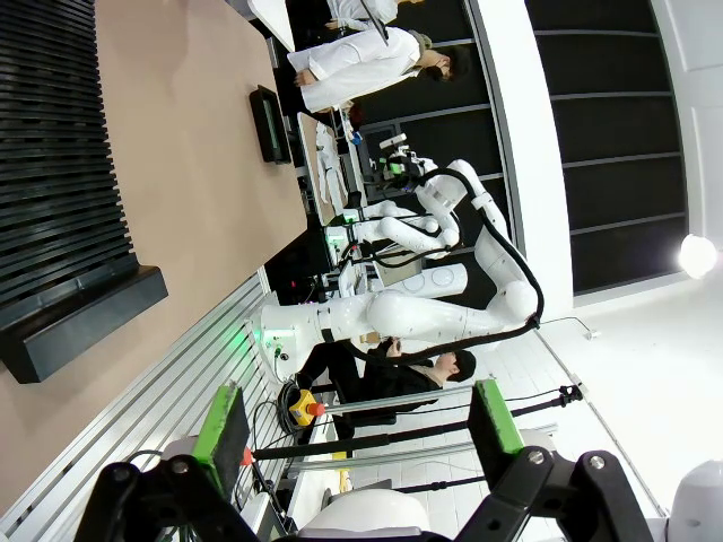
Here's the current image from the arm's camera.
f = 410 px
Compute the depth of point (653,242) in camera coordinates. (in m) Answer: Approx. 4.752 metres.
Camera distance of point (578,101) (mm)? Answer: Approx. 4256 millimetres.
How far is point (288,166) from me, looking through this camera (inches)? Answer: Approx. 42.9 inches.
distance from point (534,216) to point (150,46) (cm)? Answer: Approx. 490.5 centimetres.
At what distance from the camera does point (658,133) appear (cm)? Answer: Approx. 425.1 centimetres.
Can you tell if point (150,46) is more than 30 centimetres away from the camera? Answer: Yes.
